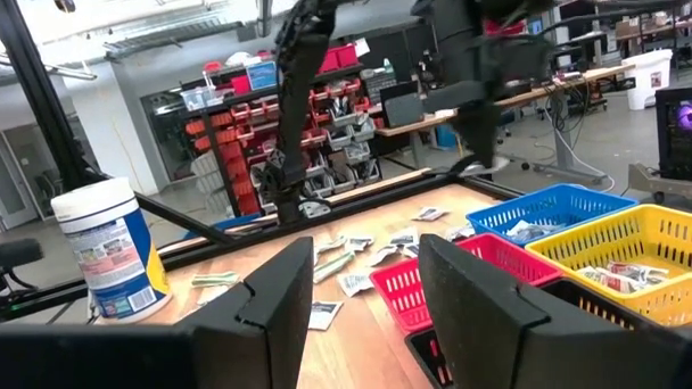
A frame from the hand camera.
approach-axis distance from the fingertips to the white packet at 323,309 ... 278 mm
L/R of the slotted yellow plastic tray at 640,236 w.r.t. gripper ... Right
the white packet at 323,309 L/R of the fingertips ... Left
remaining gripper advance to the slotted yellow plastic tray ... 251 mm
